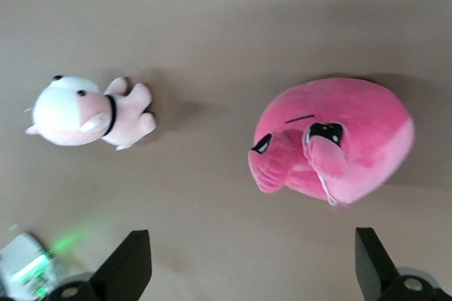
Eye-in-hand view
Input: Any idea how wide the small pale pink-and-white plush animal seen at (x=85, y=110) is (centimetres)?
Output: Around 9.3 cm.
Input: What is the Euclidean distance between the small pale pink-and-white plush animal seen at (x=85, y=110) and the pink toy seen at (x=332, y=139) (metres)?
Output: Around 0.400 m.
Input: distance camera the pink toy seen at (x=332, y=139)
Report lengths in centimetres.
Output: Around 30.9 cm.
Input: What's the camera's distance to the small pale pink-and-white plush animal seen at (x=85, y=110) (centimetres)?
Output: Around 52.3 cm.
